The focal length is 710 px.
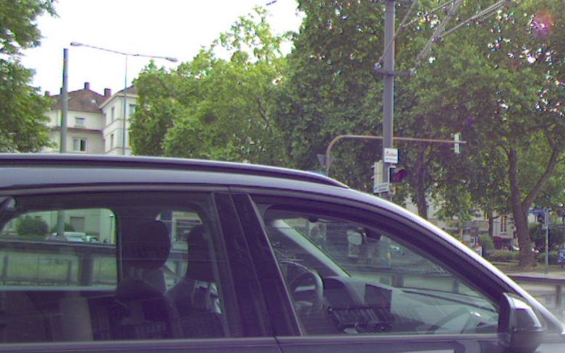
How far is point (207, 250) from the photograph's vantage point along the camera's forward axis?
2.03 meters

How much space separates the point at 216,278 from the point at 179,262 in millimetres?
128

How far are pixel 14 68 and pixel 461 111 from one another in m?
22.1

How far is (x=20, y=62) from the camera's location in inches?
1331

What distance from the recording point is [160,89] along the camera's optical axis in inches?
2680

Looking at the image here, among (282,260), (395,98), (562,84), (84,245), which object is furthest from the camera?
(395,98)

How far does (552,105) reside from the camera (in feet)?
116

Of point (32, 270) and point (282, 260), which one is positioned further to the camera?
point (282, 260)

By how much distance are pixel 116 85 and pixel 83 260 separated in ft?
271

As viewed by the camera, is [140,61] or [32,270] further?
[140,61]

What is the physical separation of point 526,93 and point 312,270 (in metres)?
32.3

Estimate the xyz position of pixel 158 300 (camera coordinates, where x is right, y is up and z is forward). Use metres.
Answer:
(-0.50, -0.49, 2.97)

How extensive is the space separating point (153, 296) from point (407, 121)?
39119 millimetres

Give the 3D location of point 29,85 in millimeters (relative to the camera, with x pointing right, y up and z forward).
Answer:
(-11655, 3991, 35368)

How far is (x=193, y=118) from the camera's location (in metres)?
53.5

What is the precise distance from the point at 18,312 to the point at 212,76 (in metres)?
51.1

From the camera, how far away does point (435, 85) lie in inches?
1412

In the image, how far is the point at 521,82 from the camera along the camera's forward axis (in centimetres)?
3558

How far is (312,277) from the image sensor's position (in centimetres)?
388

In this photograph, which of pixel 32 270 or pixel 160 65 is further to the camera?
pixel 160 65

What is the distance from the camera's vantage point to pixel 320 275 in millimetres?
3656

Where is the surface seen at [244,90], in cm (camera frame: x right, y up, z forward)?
(-275, 623, 5514)

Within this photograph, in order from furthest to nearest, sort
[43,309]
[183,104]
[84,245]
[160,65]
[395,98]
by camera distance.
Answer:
[160,65], [183,104], [395,98], [43,309], [84,245]
